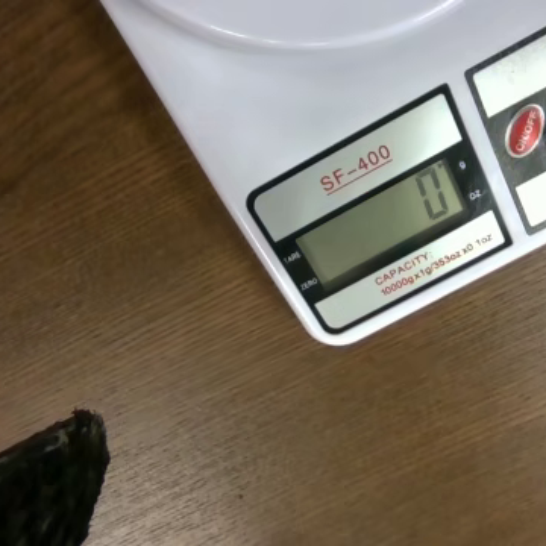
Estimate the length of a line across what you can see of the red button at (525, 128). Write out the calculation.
Actual span ≈ 1.4 cm
Edge pixels: (525, 106), (525, 155)
Span in the image = 155 - 106 = 49 px
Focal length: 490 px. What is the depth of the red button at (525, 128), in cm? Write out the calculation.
Depth = focal length * actual span / span in the image = 490 * 1.4 / 49 = 14.0 cm
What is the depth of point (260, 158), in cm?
14.4
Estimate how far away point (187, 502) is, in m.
0.203
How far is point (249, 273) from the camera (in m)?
0.177
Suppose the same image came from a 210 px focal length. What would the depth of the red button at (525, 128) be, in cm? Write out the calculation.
Depth = focal length * actual span / span in the image = 210 * 1.4 / 49 = 6.0 cm
